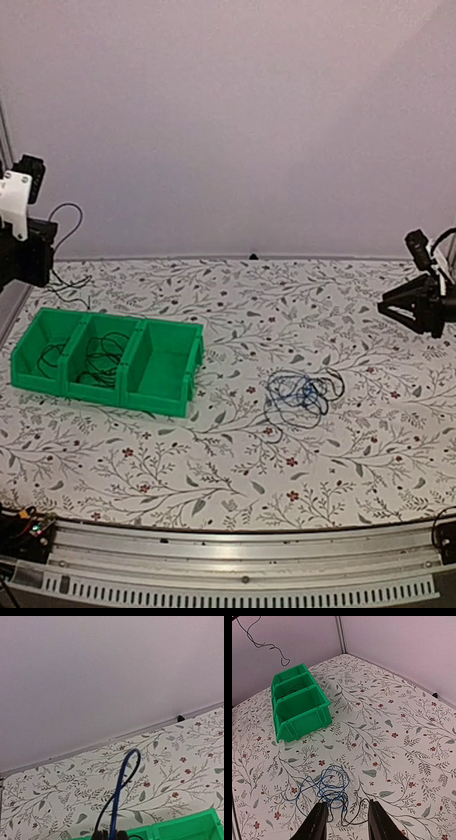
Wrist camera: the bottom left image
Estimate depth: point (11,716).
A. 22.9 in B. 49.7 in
A
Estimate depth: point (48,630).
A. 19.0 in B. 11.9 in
A
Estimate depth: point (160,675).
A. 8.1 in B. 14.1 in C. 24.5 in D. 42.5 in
C
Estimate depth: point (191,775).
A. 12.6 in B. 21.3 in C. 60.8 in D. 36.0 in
B
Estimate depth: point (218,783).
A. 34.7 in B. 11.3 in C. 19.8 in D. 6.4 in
C
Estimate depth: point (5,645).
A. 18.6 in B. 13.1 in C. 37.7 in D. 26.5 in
A
